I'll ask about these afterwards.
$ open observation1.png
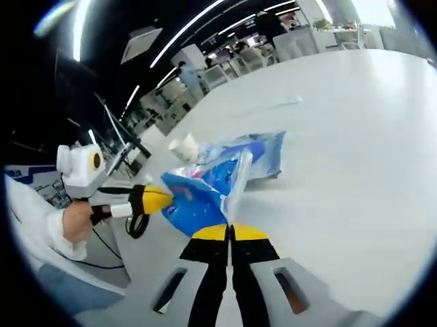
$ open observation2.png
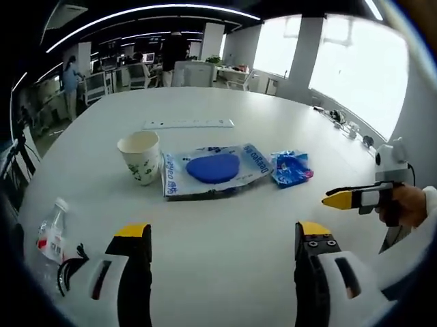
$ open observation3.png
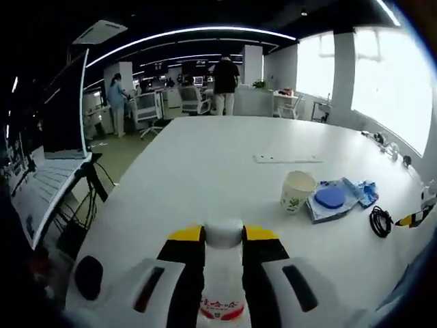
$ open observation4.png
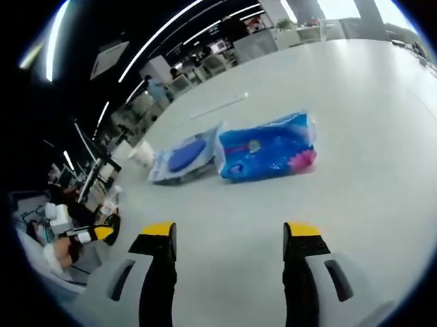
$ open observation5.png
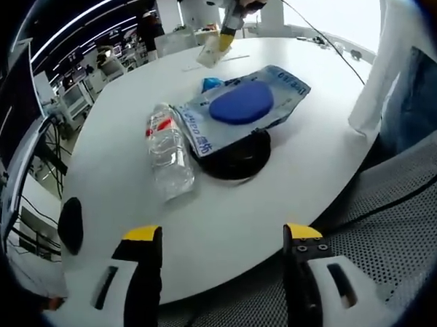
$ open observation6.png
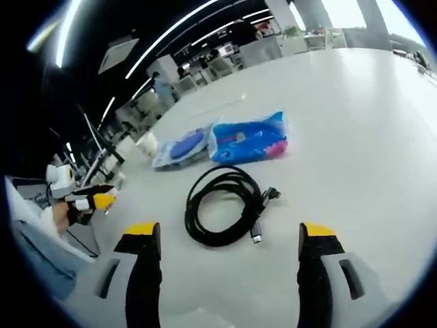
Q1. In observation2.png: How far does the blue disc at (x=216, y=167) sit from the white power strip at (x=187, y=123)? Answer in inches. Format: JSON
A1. {"value_in": 9.0}

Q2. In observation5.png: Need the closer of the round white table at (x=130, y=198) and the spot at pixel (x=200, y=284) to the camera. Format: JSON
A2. {"value": "spot at pixel (x=200, y=284)"}

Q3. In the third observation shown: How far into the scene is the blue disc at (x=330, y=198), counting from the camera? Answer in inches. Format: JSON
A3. {"value_in": 11.8}

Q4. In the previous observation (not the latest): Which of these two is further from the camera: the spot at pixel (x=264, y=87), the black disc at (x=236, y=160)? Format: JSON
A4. {"value": "spot at pixel (x=264, y=87)"}

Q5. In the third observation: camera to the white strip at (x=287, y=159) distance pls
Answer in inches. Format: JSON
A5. {"value_in": 19.5}

